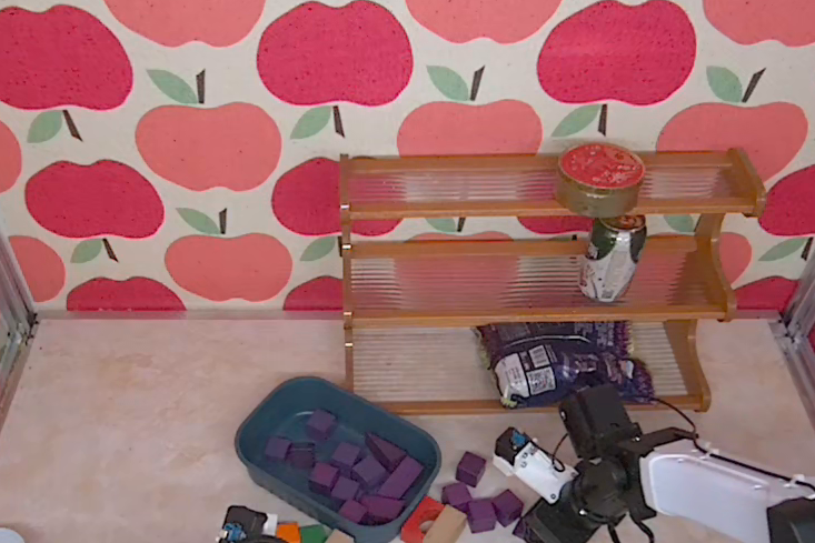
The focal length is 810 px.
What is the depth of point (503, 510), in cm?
99.2
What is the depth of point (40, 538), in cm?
100.2
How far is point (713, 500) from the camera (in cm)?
64.2
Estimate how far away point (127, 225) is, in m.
1.150
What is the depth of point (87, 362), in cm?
118.2
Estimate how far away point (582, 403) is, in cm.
83.4
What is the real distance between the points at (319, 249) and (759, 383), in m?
0.658
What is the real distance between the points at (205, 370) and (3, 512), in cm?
32.5
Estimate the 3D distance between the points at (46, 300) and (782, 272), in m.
1.116
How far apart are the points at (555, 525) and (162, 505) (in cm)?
48.3
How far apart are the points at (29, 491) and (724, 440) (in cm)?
91.8
